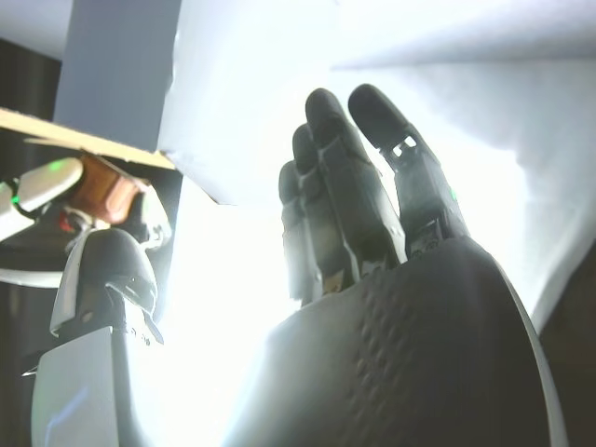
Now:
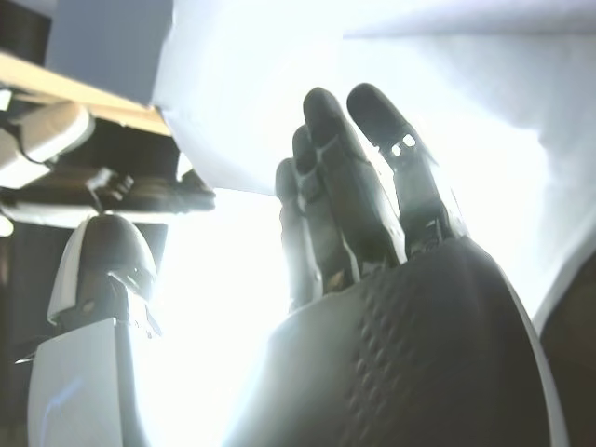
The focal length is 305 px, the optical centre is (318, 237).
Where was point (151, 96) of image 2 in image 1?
[157, 143]
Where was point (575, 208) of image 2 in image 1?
[557, 223]
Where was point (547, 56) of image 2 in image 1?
[522, 82]
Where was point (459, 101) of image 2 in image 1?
[443, 127]
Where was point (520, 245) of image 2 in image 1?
[506, 260]
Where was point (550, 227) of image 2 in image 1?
[534, 242]
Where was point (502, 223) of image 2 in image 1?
[489, 239]
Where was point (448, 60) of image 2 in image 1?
[431, 88]
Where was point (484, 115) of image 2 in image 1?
[467, 138]
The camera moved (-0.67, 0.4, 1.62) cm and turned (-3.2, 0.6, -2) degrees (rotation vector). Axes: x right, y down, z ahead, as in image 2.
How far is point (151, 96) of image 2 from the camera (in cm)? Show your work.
Same point in image 1: (157, 143)
Lens distortion: small
Without the rotation = (157, 143) rotated by (3.2, -0.6, 2) degrees = (153, 118)
Shift in y = 118 - 96 = 22 px
Pixels from centre = 118 - 237 = -119 px
Depth = (focal length · move down - pixels from centre · move ahead) / shift = (305 · 0.4 - (-119) · 1.62) / 22 = (122 - (-192.78)) / 22 = 314.78 / 22 = 14.3 cm
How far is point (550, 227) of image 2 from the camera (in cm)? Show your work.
Same point in image 1: (534, 242)
Lens distortion: small
Without the rotation = (534, 242) rotated by (3.2, -0.6, 2) degrees = (529, 232)
Shift in x = 529 - 550 = -21 px
Pixels from centre = 529 - 318 = 211 px
Depth = (focal length · move right - pixels from centre · move ahead) / shift = (305 · (-0.67) - 211 · 1.62) / (-21) = (-204.35 - 341.82) / (-21) = -546.17 / (-21) = 26.0 cm
